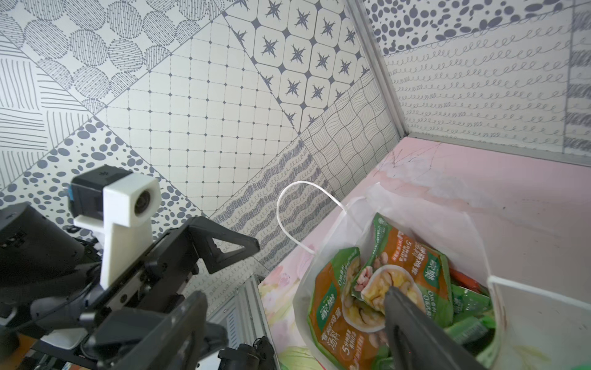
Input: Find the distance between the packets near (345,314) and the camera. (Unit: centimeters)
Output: Along the camera's viewing axis, the packets near (345,314) is 27.4 cm out.
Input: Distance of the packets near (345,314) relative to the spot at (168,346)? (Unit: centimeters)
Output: The actual distance between the spot at (168,346) and the packets near (345,314) is close to 26.0 cm.
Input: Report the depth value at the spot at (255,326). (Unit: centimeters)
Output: Relative to the camera, the spot at (255,326) sits at a depth of 57.5 cm.
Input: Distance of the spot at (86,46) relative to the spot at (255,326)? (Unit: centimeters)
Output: Between the spot at (255,326) and the spot at (86,46), the distance is 71.6 cm.
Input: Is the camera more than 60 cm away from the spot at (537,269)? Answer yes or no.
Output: no
